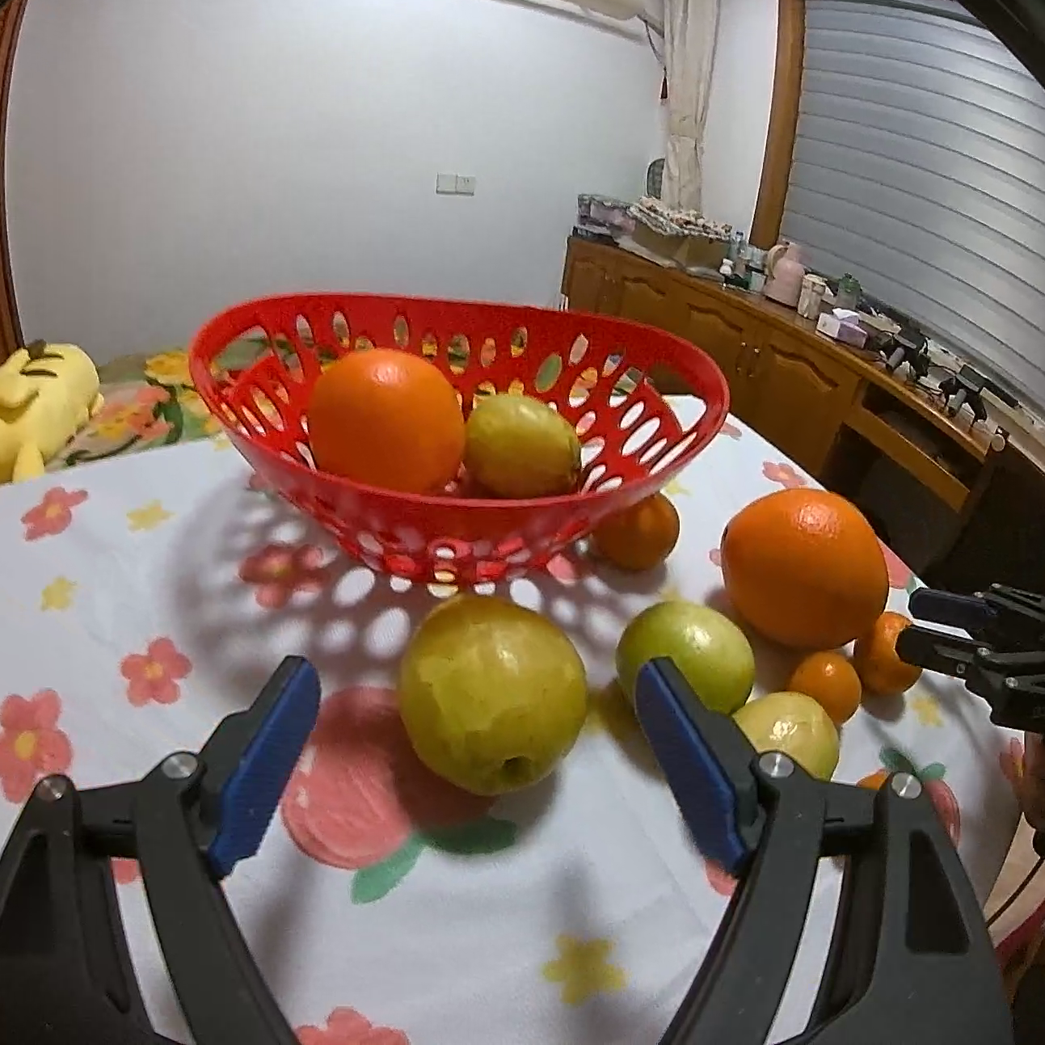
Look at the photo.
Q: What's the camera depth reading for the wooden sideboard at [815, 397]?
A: approx. 117.9 centimeters
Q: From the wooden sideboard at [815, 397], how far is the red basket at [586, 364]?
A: approx. 130.4 centimeters
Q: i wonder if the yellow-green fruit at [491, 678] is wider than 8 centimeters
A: nope
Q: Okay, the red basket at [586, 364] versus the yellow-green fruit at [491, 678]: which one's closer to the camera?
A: the yellow-green fruit
